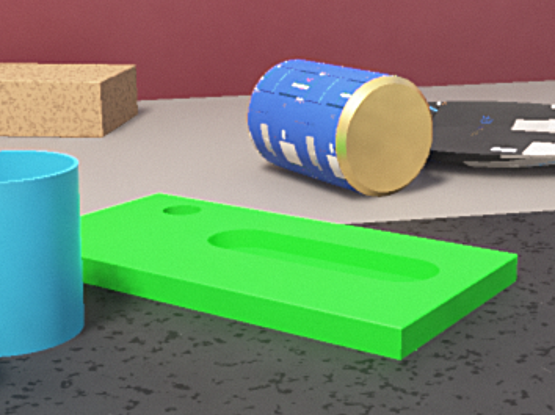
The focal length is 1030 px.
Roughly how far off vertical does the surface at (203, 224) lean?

approx. 90°

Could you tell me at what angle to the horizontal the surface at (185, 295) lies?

approx. 90°

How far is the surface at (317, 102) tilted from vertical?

approx. 33°

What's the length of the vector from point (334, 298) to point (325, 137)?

approx. 8.4 inches

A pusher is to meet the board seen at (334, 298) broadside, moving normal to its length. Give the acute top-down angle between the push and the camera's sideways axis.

approx. 54°

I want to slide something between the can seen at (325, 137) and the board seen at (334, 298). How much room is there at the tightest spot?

approx. 3.1 inches

